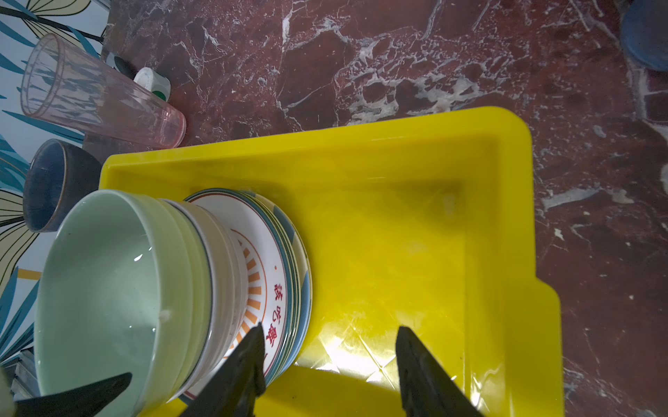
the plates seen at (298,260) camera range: 223 mm
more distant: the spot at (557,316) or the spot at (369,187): the spot at (369,187)
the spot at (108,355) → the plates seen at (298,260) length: 169 mm
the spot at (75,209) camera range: 180 mm
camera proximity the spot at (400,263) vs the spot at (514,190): the spot at (514,190)
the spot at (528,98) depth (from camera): 193 mm
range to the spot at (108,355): 193 mm
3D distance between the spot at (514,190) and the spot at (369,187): 129 mm
